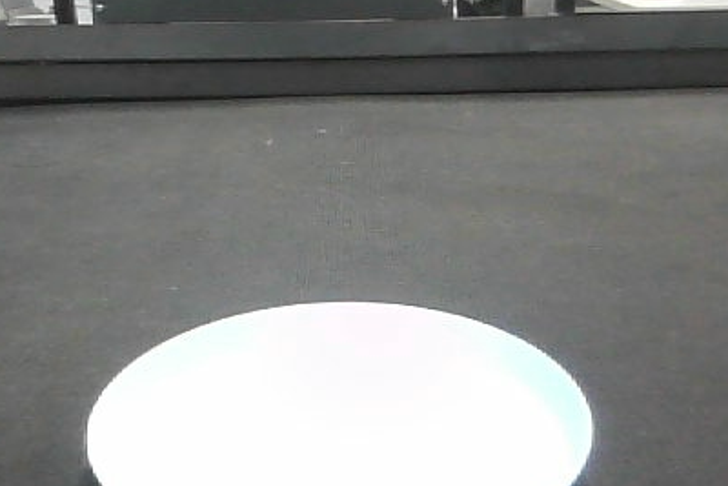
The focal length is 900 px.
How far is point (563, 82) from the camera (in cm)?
100.4
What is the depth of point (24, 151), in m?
0.819
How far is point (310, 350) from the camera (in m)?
0.416
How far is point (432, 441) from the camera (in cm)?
34.4
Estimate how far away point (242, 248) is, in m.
0.562
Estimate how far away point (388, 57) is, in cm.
99.1
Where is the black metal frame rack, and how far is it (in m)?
(139, 0), 1.752 m
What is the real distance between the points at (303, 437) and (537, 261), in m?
0.239
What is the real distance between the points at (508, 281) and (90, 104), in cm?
67.2
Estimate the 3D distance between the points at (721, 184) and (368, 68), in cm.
45.3
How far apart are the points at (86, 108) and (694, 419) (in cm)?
82.7
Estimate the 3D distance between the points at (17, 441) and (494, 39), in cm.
77.3
